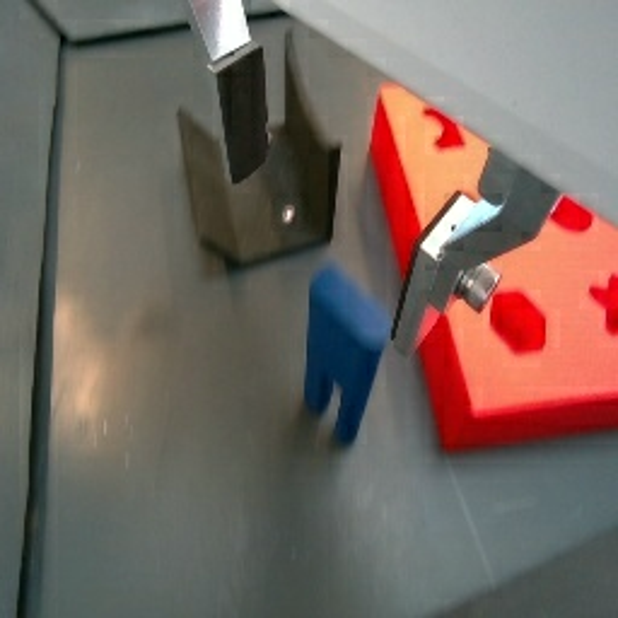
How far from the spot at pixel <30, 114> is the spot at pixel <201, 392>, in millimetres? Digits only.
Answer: 267
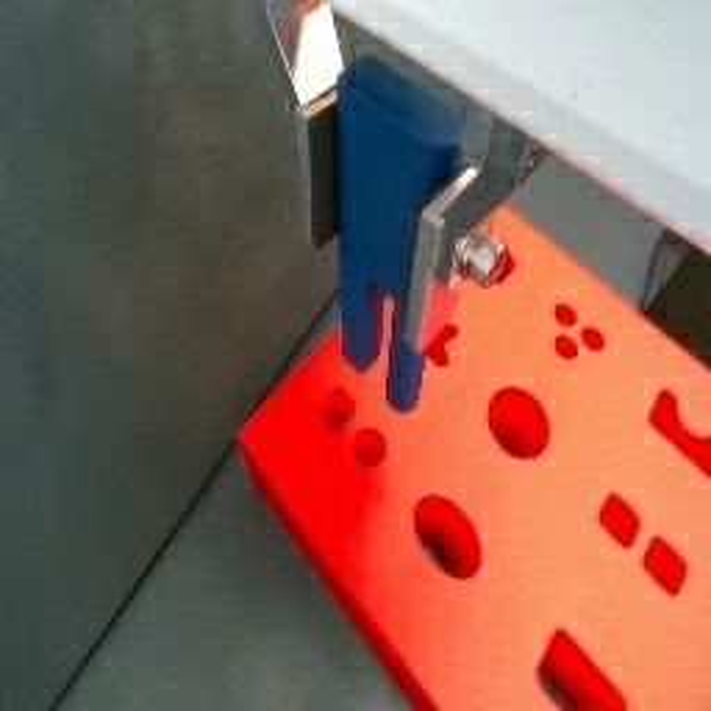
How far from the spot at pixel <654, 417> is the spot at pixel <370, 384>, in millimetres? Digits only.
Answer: 174
